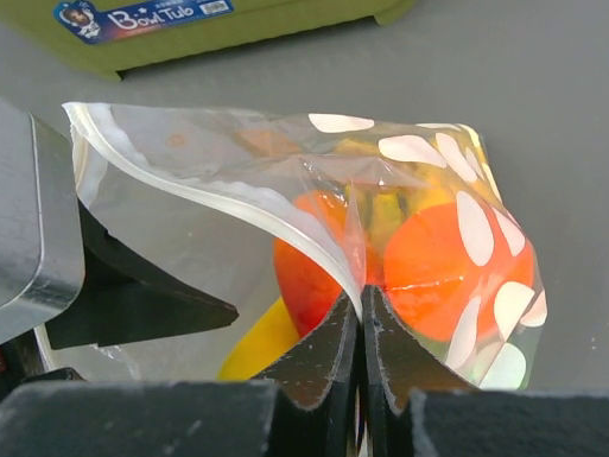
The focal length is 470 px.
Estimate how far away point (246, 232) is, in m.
0.315
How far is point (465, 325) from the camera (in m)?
0.190
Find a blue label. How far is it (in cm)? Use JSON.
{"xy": [97, 26], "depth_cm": 33.5}
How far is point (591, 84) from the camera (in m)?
0.354
